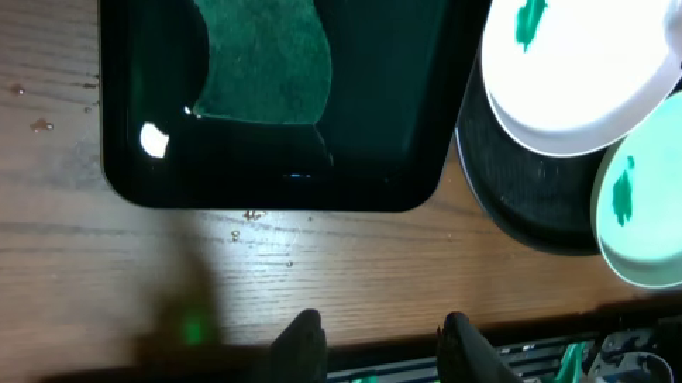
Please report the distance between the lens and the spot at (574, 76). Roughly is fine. 32 cm
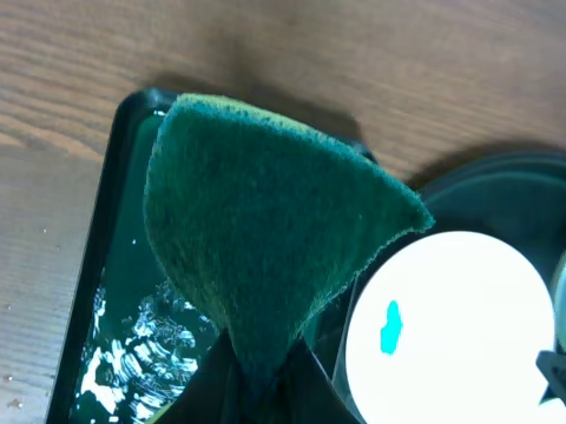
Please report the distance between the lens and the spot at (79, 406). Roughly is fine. 27 cm
